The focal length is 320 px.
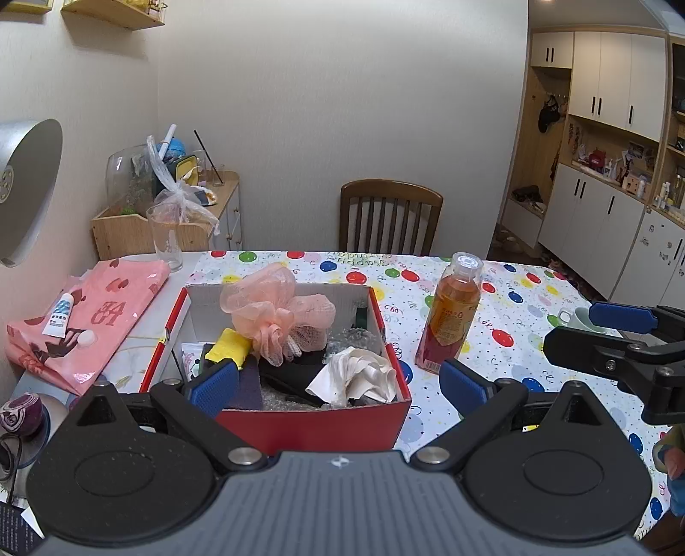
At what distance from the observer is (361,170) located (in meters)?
1.288

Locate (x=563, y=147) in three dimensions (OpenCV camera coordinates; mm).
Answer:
(1927, -1177, 2067)

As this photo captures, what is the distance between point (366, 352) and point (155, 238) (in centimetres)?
52.7

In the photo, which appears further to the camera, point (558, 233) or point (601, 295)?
point (558, 233)

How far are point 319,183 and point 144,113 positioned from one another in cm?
77.4

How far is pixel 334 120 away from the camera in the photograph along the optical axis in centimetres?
116.1

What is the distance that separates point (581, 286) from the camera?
2059 millimetres

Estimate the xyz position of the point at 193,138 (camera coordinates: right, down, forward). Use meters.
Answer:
(-0.587, -0.585, 1.099)

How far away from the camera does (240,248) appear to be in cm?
135.4

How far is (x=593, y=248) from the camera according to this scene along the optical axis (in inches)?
73.70

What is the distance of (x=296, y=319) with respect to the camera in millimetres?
367

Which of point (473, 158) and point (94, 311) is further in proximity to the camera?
point (473, 158)

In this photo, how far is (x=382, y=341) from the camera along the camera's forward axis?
38.7cm

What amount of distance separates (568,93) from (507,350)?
10.324 feet

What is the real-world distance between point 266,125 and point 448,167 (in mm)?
808

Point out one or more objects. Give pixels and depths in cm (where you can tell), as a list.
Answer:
- chair (389, 216): 140.3 cm
- crumpled white cloth (355, 377): 31.4 cm
- red box (317, 423): 28.8 cm
- small tube (58, 316)
- dark cloth (248, 385): 33.3 cm
- orange drink bottle (451, 316): 40.5 cm

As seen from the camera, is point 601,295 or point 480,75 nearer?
point 480,75

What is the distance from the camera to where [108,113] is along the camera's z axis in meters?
0.646
